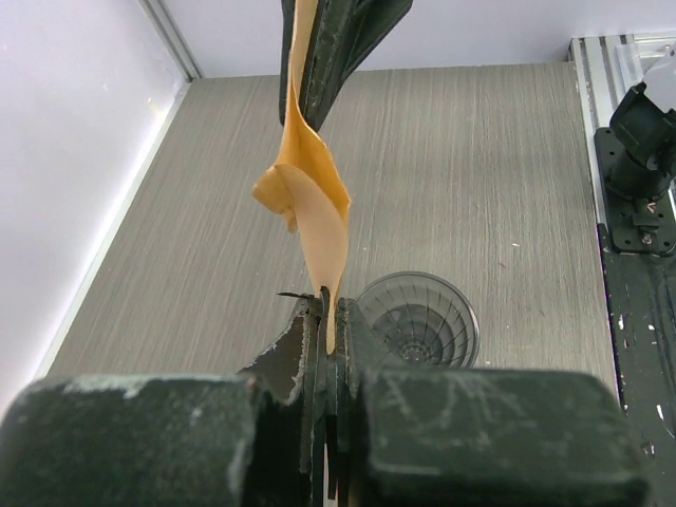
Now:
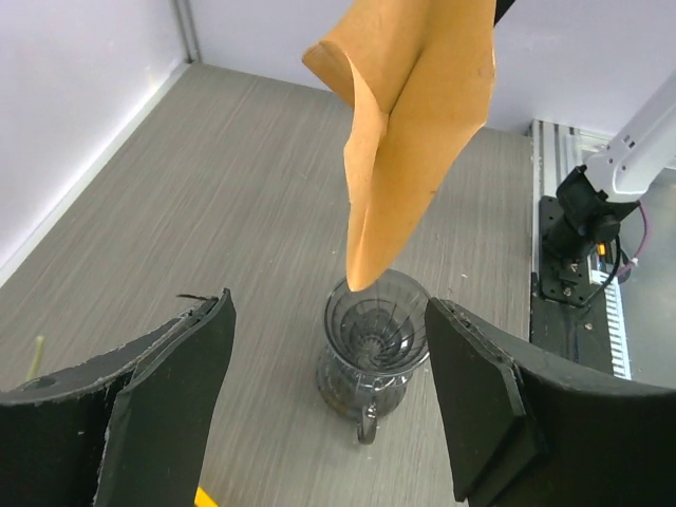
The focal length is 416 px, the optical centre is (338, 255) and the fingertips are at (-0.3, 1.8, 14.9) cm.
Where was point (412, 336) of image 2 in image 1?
[452, 341]
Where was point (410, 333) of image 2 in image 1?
[449, 338]
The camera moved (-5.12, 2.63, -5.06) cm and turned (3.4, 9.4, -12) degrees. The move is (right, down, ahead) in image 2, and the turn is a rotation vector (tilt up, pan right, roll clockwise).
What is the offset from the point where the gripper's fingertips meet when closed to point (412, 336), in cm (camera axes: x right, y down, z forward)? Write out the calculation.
Same point in image 1: (452, 341)
Lens distortion: small
Corrected for the turn = (452, 341) rotated by (-3.4, -9.4, 12) degrees = (360, 379)
Disparity in x = 360 - 412 = -52 px
Pixels from centre = 360 - 338 = 22 px
Depth = (focal length * move right - pixels from centre * move ahead) / disparity = (416 * (-5.12) - 22 * (-5.06)) / (-52) = (-2129.92 - (-111.32)) / (-52) = -2018.6 / (-52) = 38.8 cm
Right of the camera = (x - centre x) * depth / focal length = (412 - 338) * 38.8 / 416 = 6.9 cm
Down from the camera = (y - centre y) * depth / focal length = (336 - 255) * 38.8 / 416 = 7.6 cm
Offset = (right, down, depth) - fingertips = (6.9, 7.6, 38.8) - (-0.3, 1.8, 14.9) = (7.2, 5.8, 23.9) cm
Between the fingers? no
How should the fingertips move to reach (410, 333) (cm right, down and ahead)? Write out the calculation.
Same point in image 1: (449, 338)
Lens distortion: small
Corrected for the turn = (449, 338) rotated by (-3.4, -9.4, 12) degrees = (358, 375)
Disparity in x = 358 - 410 = -52 px
Pixels from centre = 358 - 338 = 20 px
Depth = (focal length * move right - pixels from centre * move ahead) / disparity = (416 * (-5.12) - 20 * (-5.06)) / (-52) = (-2129.92 - (-101.2)) / (-52) = -2028.72 / (-52) = 39.0 cm
Right of the camera = (x - centre x) * depth / focal length = (410 - 338) * 39.0 / 416 = 6.8 cm
Down from the camera = (y - centre y) * depth / focal length = (333 - 255) * 39.0 / 416 = 7.3 cm
Offset = (right, down, depth) - fingertips = (6.8, 7.3, 39.0) - (-0.3, 1.8, 14.9) = (7.1, 5.5, 24.1) cm
Between the fingers? no
